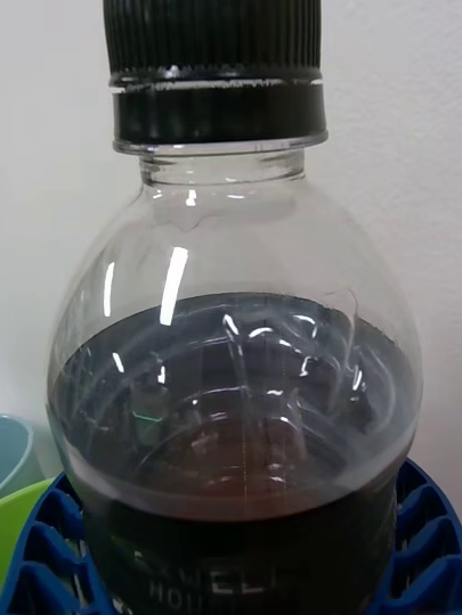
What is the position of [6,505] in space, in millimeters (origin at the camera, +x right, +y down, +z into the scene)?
(-153, 135, 310)

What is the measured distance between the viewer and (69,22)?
24.1 cm

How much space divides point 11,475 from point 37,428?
0.09 metres

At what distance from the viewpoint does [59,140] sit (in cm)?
27.4

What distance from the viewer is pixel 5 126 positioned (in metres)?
0.29

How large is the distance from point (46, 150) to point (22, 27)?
6.9cm

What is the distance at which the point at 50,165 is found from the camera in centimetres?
28.4

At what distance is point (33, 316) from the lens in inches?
14.02

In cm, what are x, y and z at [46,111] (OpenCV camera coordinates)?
(-11.2, -12.0, 26.9)

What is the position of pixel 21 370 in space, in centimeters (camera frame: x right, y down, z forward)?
(-18.6, 5.6, 40.2)

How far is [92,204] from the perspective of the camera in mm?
285

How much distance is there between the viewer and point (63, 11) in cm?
24.0

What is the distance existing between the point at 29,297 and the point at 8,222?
0.06 metres

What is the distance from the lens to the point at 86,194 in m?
0.28

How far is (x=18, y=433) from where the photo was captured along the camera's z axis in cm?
41.1
